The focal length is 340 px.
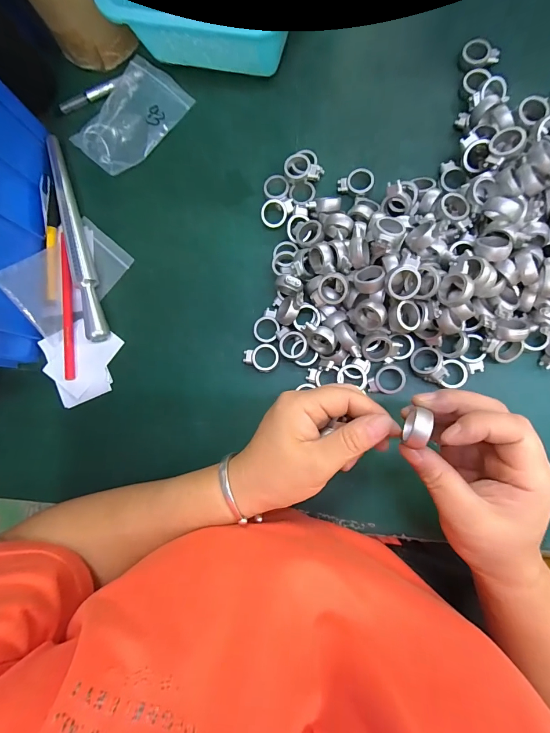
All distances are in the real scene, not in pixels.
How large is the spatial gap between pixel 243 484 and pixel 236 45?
0.40m

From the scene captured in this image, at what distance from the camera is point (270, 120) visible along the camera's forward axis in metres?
0.36

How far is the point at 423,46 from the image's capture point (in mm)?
344

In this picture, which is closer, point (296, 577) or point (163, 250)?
point (296, 577)

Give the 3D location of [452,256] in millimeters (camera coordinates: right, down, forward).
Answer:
(143, -89, 272)

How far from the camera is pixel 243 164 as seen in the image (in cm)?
35.4

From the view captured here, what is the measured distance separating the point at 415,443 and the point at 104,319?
311 millimetres

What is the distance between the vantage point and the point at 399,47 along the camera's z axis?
34.7 cm

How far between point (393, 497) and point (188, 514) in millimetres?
179

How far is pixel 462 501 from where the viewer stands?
203mm

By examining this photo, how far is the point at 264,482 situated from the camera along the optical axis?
8.55 inches

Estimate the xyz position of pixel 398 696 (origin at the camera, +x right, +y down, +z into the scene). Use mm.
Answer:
(57, 154, 157)

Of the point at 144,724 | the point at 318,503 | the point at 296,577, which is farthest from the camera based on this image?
the point at 318,503

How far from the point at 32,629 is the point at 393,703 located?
17.1cm

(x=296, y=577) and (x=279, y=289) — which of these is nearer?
(x=296, y=577)

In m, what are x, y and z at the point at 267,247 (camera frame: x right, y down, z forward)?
(-0.007, -0.120, 0.338)

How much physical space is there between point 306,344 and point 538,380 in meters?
0.21

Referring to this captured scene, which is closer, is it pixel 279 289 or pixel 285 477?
pixel 285 477

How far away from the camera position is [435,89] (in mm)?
335

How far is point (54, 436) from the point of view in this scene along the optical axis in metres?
0.35

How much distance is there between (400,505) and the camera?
0.975 feet

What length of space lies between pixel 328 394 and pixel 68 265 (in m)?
0.30

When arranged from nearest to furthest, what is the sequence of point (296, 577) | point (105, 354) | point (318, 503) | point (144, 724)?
1. point (144, 724)
2. point (296, 577)
3. point (318, 503)
4. point (105, 354)
